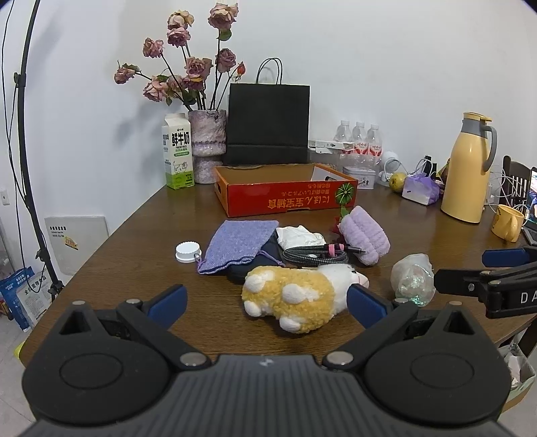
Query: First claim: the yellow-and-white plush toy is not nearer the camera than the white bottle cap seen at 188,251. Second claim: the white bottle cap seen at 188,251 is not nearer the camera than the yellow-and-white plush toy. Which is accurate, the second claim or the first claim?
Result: The second claim
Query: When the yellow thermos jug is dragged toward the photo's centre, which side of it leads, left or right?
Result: Left
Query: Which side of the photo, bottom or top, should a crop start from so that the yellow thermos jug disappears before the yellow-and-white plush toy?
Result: Top
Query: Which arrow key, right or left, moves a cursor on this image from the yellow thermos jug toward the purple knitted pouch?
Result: Left
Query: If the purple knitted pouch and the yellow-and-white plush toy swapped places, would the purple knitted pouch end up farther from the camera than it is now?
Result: No
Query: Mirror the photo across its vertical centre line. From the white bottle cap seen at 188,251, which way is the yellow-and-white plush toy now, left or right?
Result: Left
